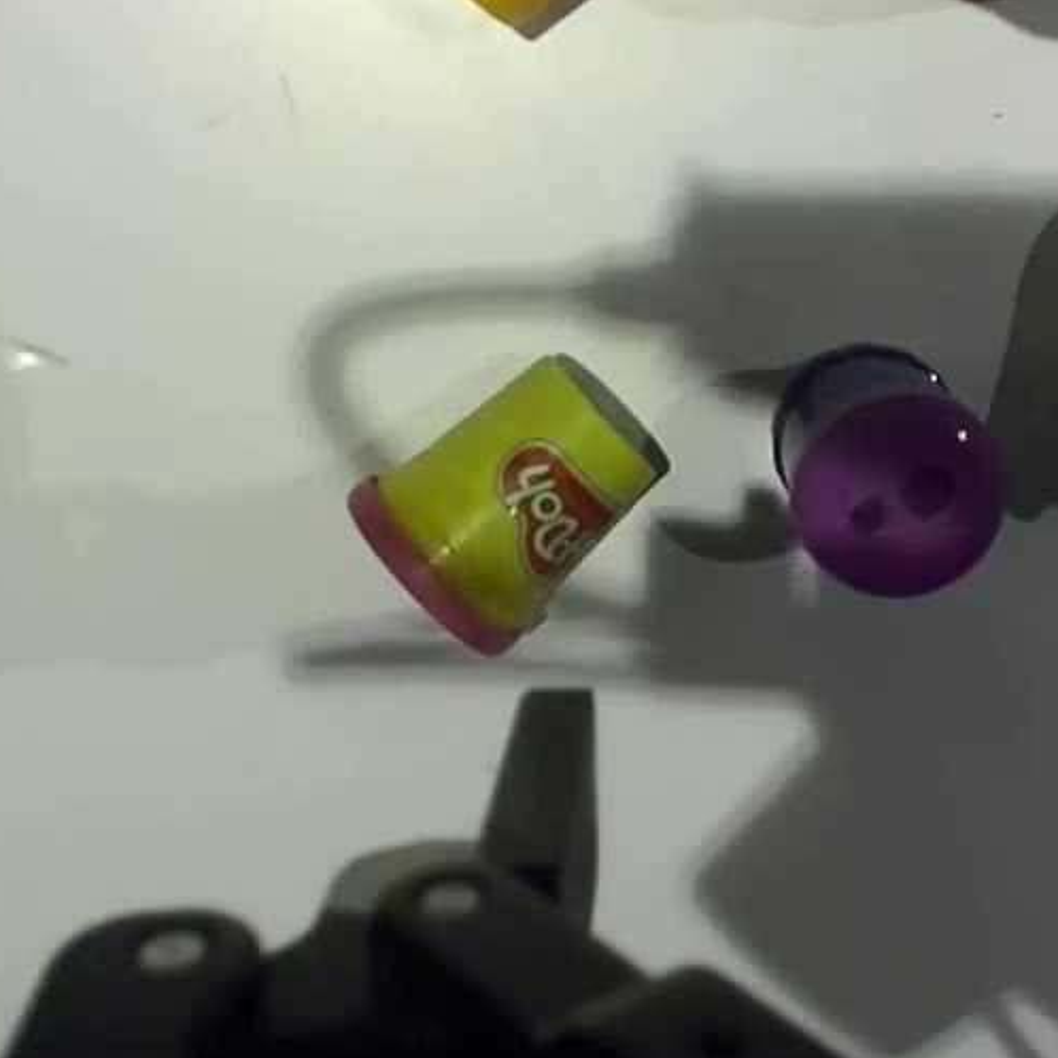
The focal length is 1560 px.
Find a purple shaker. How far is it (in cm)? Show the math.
Pixel: (882, 445)
Edges: (789, 497), (991, 440)
Span in the image = √((991 − 789)² + (497 − 440)²) = 210 px
Actual span ≈ 4.3 cm
Distance = focal length × actual span / span in the image = 1560 × 4.3 / 210 = 31.9 cm
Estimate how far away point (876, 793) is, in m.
0.408
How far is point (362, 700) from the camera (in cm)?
39.2
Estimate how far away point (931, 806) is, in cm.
41.0
